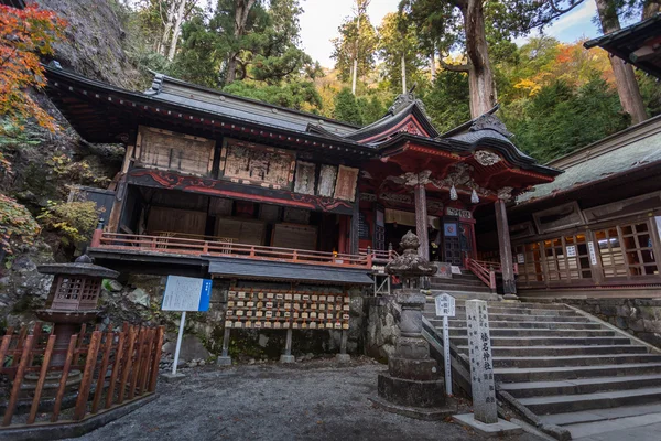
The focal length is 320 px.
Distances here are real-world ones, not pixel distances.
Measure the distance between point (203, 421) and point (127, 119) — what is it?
836 centimetres

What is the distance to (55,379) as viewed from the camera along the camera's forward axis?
458 cm

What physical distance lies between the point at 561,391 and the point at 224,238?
10884mm

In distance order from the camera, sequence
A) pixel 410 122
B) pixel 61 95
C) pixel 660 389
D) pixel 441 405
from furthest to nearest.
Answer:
pixel 410 122, pixel 61 95, pixel 660 389, pixel 441 405

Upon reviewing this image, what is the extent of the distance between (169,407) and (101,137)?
30.9 feet

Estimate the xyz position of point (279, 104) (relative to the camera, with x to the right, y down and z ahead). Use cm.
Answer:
(-327, -741, 2009)

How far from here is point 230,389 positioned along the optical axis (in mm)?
5680

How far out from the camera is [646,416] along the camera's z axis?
4.99 metres

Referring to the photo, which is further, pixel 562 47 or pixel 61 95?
pixel 562 47

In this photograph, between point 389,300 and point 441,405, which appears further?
point 389,300

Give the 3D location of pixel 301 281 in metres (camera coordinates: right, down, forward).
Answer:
(-0.82, 1.71, 8.82)

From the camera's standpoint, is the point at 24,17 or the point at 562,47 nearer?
the point at 24,17

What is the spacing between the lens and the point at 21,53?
567 cm

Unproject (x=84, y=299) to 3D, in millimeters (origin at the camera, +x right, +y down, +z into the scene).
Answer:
(-3967, 1269, 5078)

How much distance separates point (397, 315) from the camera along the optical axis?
7934 mm

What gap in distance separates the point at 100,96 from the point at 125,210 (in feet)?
9.81

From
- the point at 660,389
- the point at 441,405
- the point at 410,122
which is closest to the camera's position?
the point at 441,405

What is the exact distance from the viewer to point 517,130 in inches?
807

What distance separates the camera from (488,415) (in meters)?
4.37

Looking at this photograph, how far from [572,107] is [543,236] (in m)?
10.7

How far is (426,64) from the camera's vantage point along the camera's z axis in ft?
102

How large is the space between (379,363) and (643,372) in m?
5.67

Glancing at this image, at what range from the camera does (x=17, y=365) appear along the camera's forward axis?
3.74 m
